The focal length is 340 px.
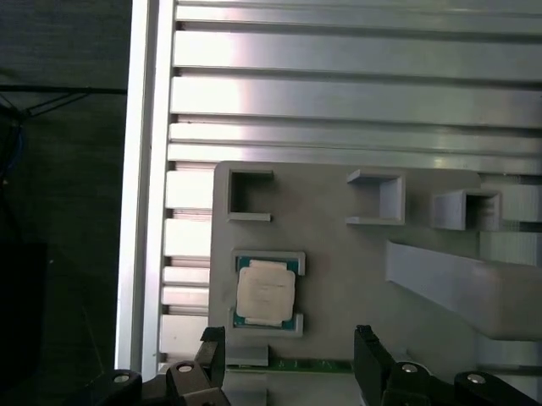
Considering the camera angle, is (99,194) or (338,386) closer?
(338,386)

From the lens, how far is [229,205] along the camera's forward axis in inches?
9.19

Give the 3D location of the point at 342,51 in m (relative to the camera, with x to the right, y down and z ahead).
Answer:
(0.062, -0.131, 0.282)

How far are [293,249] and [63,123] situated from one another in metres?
1.180

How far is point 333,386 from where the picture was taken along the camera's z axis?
0.873ft

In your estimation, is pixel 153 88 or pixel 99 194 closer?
pixel 153 88

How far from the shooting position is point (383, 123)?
281mm

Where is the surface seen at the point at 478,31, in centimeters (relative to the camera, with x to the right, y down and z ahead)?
(17.7, -14.9, 28.2)

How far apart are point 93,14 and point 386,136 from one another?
1.286 m

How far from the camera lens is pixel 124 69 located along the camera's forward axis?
1.152 m

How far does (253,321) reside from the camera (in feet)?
0.843

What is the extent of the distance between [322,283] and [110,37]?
125.0 cm

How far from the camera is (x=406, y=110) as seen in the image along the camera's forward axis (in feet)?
0.921

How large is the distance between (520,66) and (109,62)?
122.2 cm

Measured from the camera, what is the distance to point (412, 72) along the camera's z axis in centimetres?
28.2

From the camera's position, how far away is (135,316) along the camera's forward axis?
0.277 meters
